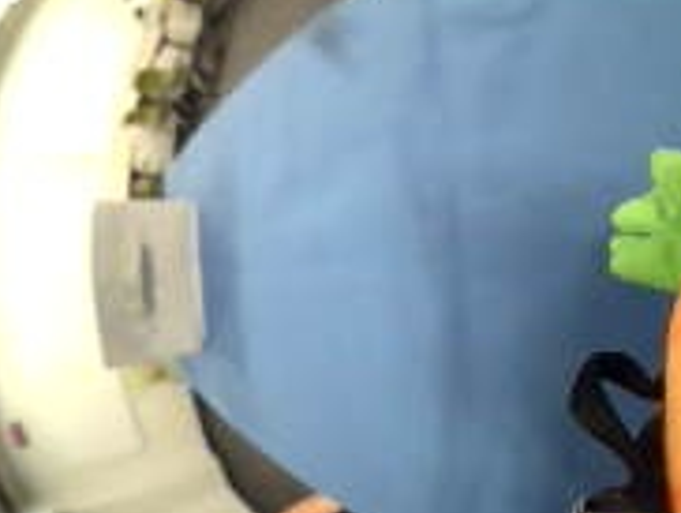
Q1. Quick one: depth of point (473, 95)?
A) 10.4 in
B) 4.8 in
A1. B

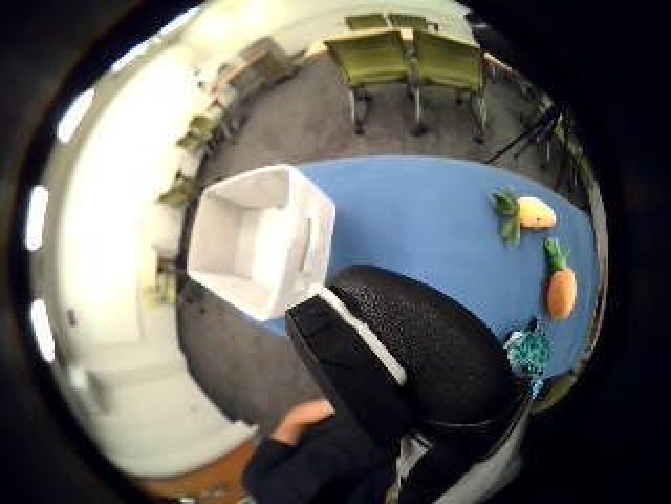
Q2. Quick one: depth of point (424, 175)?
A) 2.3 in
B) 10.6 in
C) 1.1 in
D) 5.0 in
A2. B

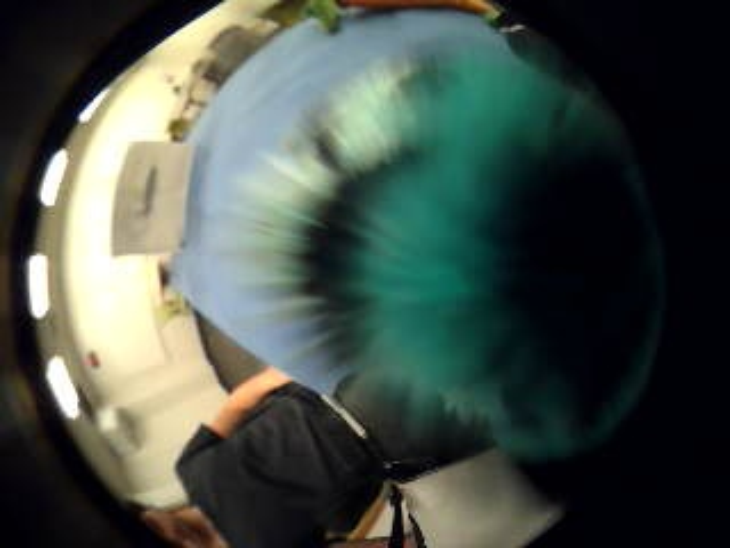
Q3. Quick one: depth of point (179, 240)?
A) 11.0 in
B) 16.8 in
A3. A

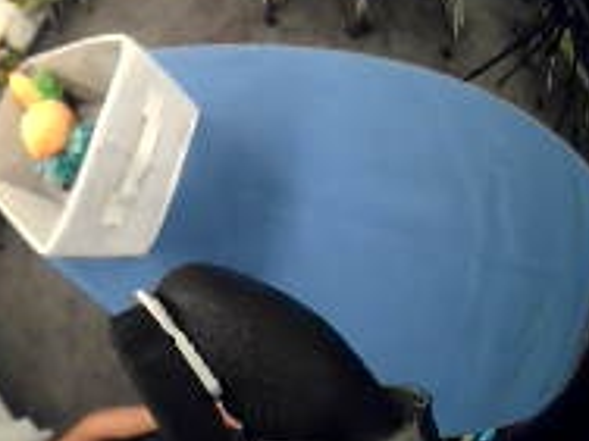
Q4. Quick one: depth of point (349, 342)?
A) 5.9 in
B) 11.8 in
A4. B

